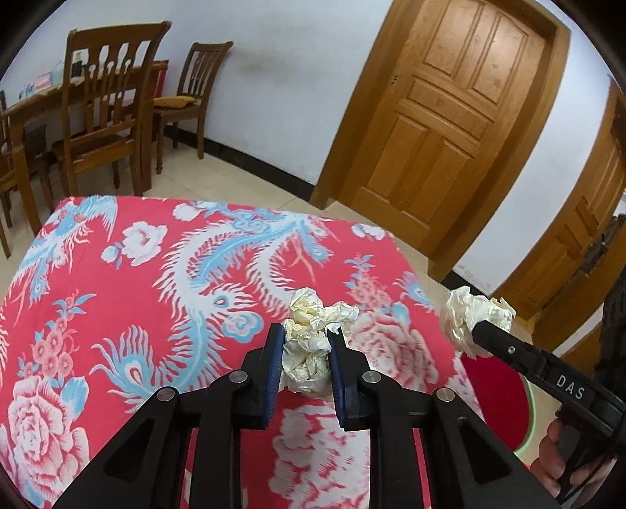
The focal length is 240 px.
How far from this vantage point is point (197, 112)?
125.6 cm

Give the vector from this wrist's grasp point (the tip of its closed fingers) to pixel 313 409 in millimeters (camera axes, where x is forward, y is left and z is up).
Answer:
(44, -5, -81)

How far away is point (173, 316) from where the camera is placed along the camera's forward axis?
19.1 centimetres

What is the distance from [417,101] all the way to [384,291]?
53.66 inches

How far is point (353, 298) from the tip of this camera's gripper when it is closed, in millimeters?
158

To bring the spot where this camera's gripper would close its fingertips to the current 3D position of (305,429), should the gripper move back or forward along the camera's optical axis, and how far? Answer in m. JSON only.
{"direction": "forward", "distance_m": 0.029}

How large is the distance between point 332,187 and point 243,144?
706 millimetres

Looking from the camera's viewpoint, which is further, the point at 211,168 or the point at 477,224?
the point at 211,168

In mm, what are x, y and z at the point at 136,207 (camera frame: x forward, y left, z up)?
(265, 236, 83)

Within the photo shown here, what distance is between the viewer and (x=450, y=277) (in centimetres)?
133.2

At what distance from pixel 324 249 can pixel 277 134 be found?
134.3cm

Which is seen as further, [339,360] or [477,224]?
[477,224]

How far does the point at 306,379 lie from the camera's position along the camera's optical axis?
103 millimetres

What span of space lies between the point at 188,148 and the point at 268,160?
2.535ft

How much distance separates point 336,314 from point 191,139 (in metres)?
2.06

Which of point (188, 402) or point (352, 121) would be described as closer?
point (188, 402)

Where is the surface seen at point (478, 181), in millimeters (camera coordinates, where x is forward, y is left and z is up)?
(1129, -1037, 526)

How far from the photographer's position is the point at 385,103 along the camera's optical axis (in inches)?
45.33

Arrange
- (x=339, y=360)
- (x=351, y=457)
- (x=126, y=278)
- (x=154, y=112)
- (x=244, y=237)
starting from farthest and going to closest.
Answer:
(x=154, y=112), (x=244, y=237), (x=126, y=278), (x=351, y=457), (x=339, y=360)

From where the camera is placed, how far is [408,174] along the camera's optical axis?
133.6 cm

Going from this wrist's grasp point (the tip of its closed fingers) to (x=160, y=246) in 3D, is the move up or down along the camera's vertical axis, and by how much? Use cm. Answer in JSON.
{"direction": "up", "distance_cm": 5.9}

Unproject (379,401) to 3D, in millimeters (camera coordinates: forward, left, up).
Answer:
(63, -22, -40)

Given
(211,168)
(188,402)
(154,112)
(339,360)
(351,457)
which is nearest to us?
(188,402)

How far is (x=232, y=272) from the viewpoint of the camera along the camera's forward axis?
249mm

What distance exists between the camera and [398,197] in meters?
1.45

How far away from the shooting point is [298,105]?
1.20 meters

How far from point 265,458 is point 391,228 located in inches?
63.36
